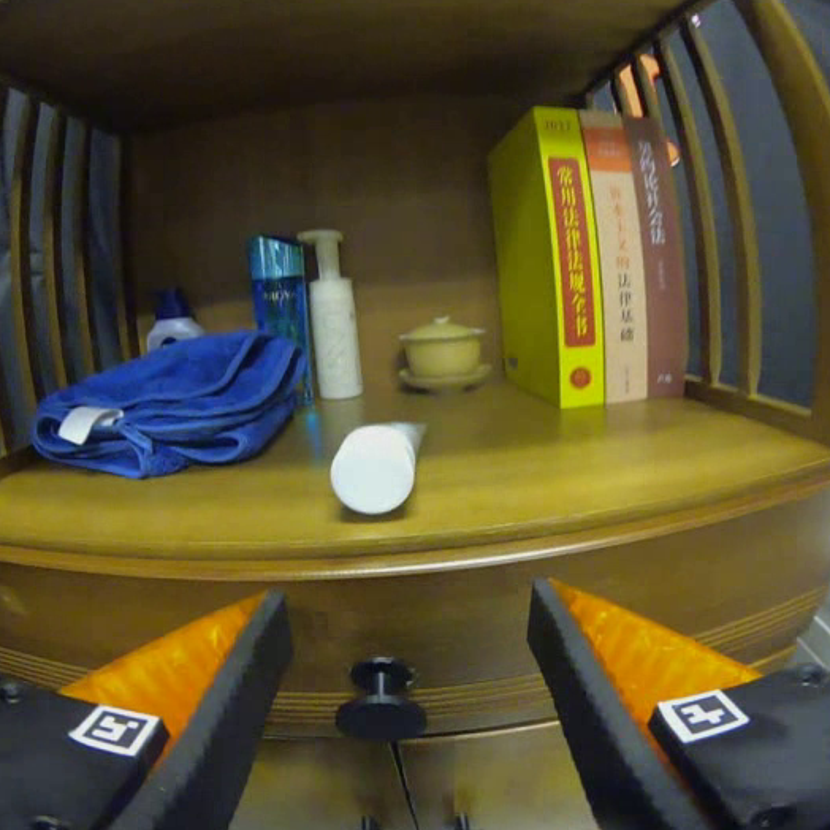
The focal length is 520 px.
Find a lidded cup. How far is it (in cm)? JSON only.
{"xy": [442, 352], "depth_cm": 49.4}
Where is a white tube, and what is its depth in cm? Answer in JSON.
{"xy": [376, 468], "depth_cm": 23.8}
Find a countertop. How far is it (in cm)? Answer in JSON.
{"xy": [629, 474], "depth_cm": 26.8}
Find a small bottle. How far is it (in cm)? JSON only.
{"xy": [173, 319], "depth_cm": 52.4}
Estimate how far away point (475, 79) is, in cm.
47.2
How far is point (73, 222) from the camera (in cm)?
42.6
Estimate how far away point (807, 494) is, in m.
0.21
